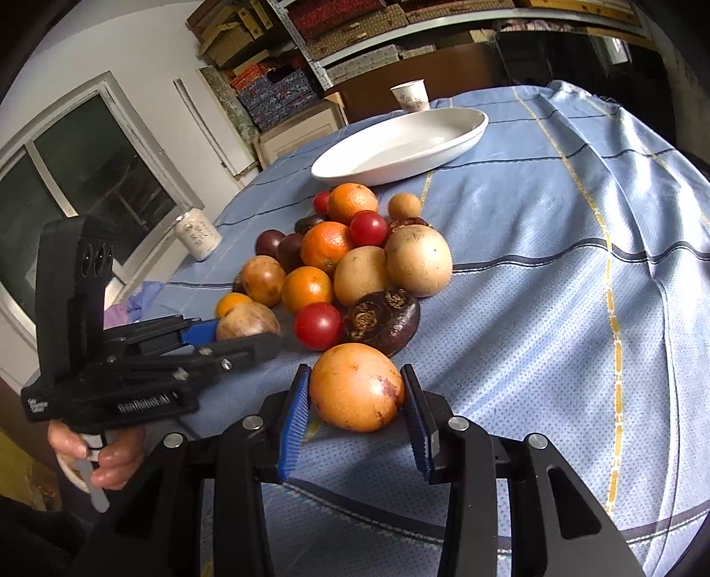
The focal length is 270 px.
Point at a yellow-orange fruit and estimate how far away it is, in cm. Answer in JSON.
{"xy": [356, 393], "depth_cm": 10.2}
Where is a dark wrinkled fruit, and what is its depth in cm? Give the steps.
Position in the image: (384, 318)
Edges: (349, 308), (417, 330)
Apparent size = √((417 - 349)² + (330 - 308)²) = 71 px
Real size ≈ 4.1 cm
Distance = focal length · real size / apparent size = 270 · 4.1 / 71 = 15.6 cm
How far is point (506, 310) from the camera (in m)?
0.14
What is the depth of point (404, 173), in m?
0.26
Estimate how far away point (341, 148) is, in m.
0.41
